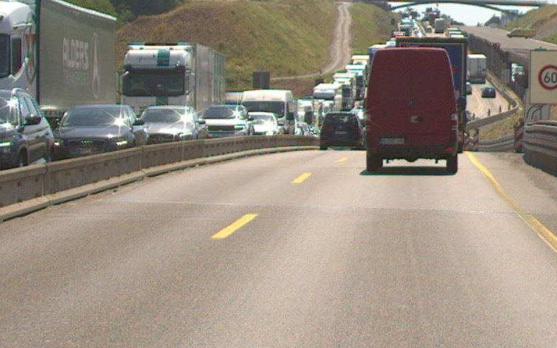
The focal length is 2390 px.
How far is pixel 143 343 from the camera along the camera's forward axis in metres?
15.0

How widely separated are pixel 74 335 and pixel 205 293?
10.8 ft

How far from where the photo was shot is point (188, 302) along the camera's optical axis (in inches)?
704

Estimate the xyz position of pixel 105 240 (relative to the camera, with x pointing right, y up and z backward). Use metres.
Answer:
(-1.80, -0.69, -25.04)

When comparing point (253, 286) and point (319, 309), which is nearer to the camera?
point (319, 309)

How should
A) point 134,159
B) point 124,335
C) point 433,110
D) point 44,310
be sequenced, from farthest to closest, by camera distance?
point 433,110 → point 134,159 → point 44,310 → point 124,335

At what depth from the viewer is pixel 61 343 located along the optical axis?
1509 cm

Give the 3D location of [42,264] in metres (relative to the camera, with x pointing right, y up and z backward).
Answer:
(-2.11, -0.81, -21.64)

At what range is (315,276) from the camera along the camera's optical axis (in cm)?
2042

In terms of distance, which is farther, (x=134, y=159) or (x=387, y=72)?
(x=387, y=72)

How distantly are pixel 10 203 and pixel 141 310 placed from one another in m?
11.4

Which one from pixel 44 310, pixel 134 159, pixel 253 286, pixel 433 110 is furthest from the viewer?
pixel 433 110

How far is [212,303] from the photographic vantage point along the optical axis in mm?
17779

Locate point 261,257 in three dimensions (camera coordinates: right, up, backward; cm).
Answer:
(-16, -78, -2280)

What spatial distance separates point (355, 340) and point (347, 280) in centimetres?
508

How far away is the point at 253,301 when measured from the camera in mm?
17968

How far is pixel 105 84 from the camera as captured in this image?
61858 mm

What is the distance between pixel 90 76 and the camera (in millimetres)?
59373

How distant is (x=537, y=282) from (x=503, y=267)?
4.17 feet

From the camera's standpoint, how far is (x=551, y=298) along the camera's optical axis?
18412mm

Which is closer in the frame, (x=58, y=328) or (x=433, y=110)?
(x=58, y=328)

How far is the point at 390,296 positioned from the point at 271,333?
3.08m

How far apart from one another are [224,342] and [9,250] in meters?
8.93
